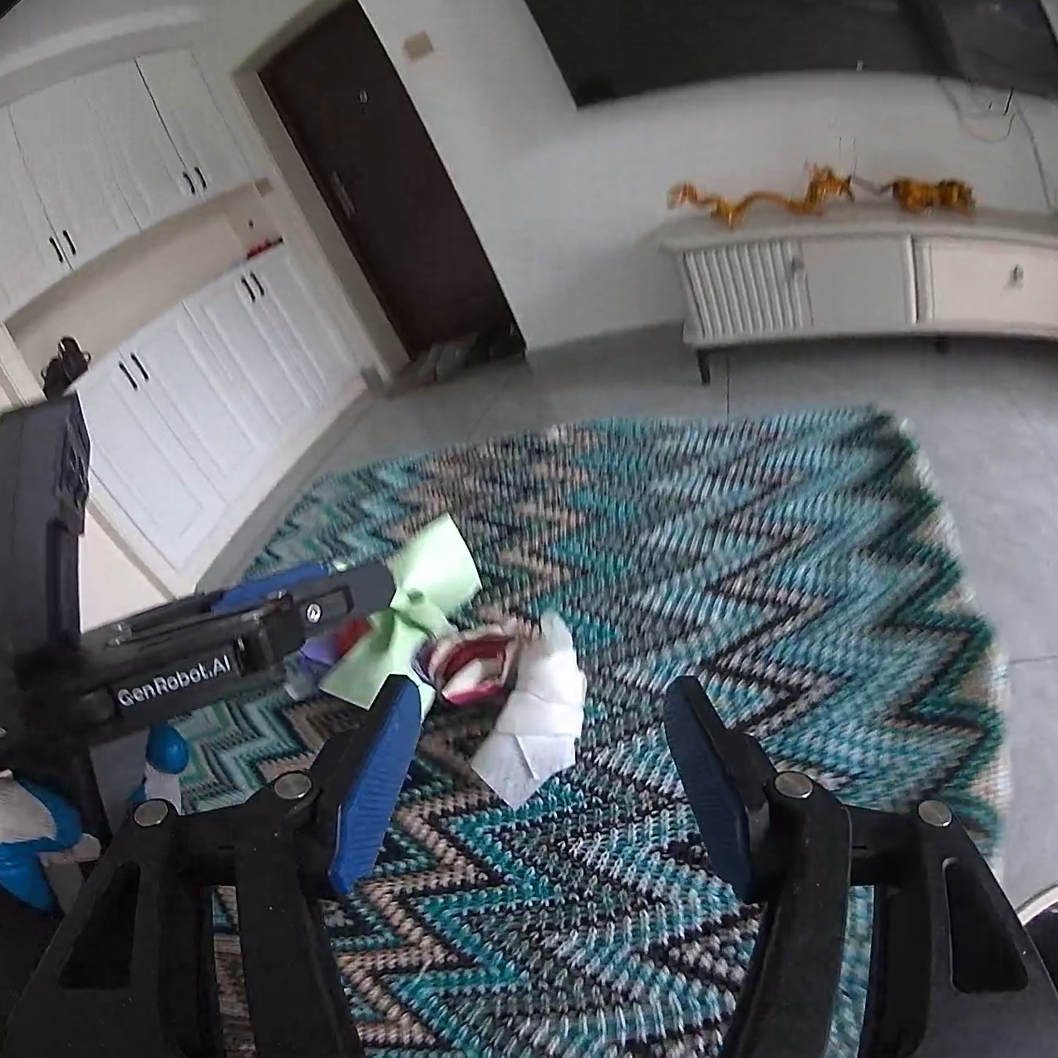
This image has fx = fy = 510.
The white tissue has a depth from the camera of 8 inches.
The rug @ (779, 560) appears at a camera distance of 9 inches.
